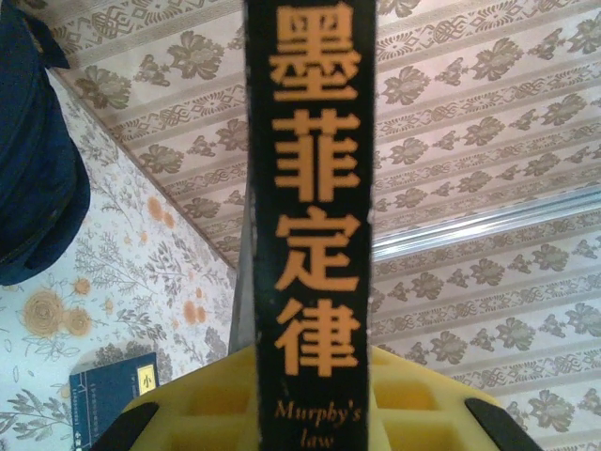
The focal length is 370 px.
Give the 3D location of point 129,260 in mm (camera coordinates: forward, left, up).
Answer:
(489, 234, -46)

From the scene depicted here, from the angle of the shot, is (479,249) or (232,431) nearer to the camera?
(232,431)

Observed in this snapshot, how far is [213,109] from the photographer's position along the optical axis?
54.5cm

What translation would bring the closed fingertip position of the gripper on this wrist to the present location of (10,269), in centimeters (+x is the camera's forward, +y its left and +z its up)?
(16.5, 21.1, 0.4)

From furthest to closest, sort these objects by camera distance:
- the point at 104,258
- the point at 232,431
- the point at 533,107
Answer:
the point at 533,107 → the point at 104,258 → the point at 232,431

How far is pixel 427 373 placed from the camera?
7.2cm

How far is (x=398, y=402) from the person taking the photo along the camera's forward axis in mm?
71

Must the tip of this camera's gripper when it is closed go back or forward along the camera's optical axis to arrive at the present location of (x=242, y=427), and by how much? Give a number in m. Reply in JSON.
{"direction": "back", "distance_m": 0.037}

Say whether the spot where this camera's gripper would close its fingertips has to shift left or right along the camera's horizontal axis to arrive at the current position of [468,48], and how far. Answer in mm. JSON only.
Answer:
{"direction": "right", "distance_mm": 232}

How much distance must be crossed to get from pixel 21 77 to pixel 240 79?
27.2cm

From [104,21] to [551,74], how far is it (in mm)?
641

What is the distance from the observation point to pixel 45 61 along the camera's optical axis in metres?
0.438

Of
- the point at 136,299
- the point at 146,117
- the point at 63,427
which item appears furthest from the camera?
the point at 146,117

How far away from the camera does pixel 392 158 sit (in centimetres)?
67.8

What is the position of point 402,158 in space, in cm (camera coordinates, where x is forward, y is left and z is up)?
(68.1, -18.4, 12.6)

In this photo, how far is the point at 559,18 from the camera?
0.496 meters

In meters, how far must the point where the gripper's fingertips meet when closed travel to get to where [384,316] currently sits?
0.767

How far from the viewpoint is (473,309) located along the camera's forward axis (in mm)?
779

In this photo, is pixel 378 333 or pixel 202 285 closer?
pixel 202 285

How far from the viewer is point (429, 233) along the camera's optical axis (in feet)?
2.867

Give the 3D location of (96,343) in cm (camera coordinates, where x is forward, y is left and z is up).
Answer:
(39.6, 22.6, -12.8)

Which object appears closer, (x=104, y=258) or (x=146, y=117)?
(x=104, y=258)

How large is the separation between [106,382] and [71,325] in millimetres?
71

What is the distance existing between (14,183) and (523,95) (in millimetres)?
688

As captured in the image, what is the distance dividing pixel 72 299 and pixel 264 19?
42.6 centimetres

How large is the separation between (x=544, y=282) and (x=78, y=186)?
33.70 inches

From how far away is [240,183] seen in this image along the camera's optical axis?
26.79 inches
